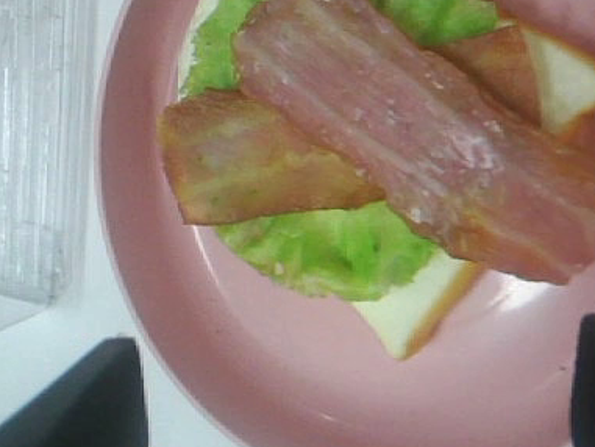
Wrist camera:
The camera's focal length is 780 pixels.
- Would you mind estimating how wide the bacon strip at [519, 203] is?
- ~41 mm.
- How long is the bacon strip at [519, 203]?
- ~125 mm.
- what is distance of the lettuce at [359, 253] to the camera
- ~241 mm.
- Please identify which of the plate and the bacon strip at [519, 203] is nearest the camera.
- The bacon strip.
